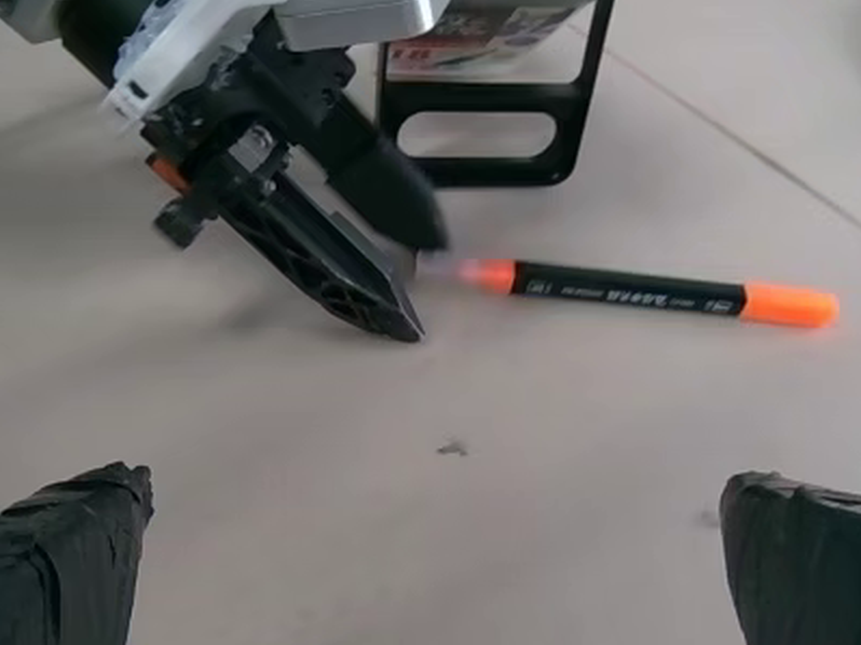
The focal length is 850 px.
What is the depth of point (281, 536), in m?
0.213
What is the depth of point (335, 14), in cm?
19.4
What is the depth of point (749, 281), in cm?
28.2
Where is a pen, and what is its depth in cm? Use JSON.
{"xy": [650, 296], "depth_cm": 26.9}
